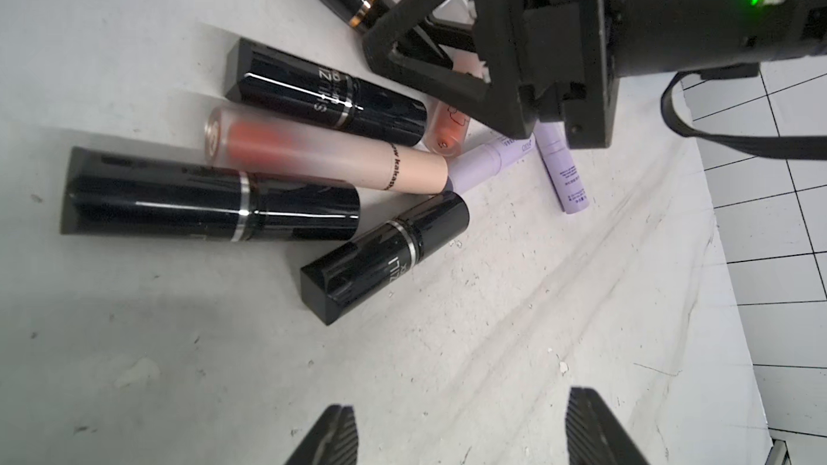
[request] In this wrist photo, which way must the lavender tube at (566, 181) be shifted sideways to sit at the horizontal centre?
[reply] left
[request] The lavender tube at (566, 181) doesn't move. Which way, right or left, does the marble at (98, 385) need to travel in the image to reach it?
[reply] right
[request] In the image, should the marble at (98, 385) move up or down to reach the lavender tube at (566, 181)?
[reply] up
[request] With the lavender tube at (566, 181) as the destination, does the marble at (98, 385) travel closer to the camera or farther from the camera?
[reply] farther
